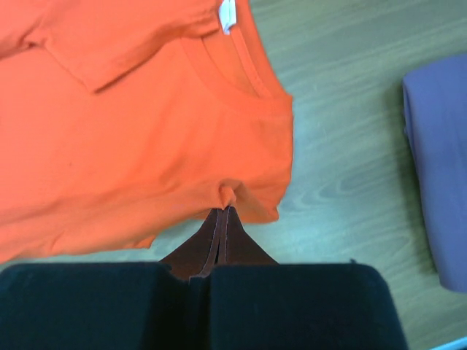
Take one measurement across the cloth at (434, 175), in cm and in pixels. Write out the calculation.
Real span ~ 19.6 cm
Edge pixels: (434, 62), (434, 262)
Span in the image = 262 - 62 = 200 px
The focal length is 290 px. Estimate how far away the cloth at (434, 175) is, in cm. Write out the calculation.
Depth = focal length * real span / span in the image = 290 * 19.6 / 200 = 28.4 cm
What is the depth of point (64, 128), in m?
0.293
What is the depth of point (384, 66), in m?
0.301
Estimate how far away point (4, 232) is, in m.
0.285
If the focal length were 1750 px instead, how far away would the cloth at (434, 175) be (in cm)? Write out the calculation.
Depth = focal length * real span / span in the image = 1750 * 19.6 / 200 = 171.5 cm
